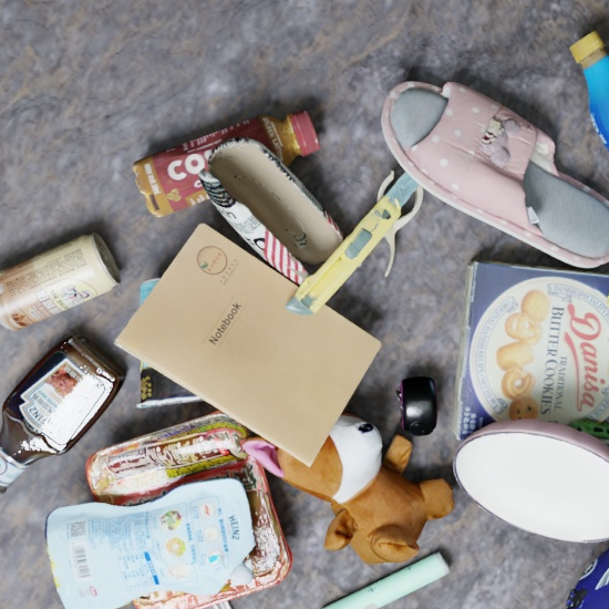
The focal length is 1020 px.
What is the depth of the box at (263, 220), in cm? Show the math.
Edges: (215, 148), (322, 264)
Physical span across the view ≈ 14.9 cm
Apparent span = √((322 − 215)² + (264 − 148)²) = 158 px
Distance from the camera = focal length × physical span ÷ apparent span = 1020 × 14.9 ÷ 158 = 96.2 cm
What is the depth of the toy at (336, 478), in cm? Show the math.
Edges: (256, 437), (370, 563)
Physical span across the view ≈ 16.8 cm
Apparent span = √((370 − 256)² + (563 − 437)²) = 170 px
Distance from the camera = focal length × physical span ÷ apparent span = 1020 × 16.8 ÷ 170 = 100.8 cm
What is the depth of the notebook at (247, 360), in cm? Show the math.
Edges: (158, 284), (345, 409)
Physical span across the view ≈ 21.0 cm
Apparent span = √((345 − 158)² + (409 − 284)²) = 225 px
Distance from the camera = focal length × physical span ÷ apparent span = 1020 × 21.0 ÷ 225 = 95.2 cm
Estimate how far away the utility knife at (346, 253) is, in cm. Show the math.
Edges: (415, 180), (305, 315)
Physical span across the view ≈ 16.7 cm
Apparent span = √((415 − 305)² + (315 − 180)²) = 174 px
Distance from the camera = focal length × physical span ÷ apparent span = 1020 × 16.7 ÷ 174 = 97.9 cm
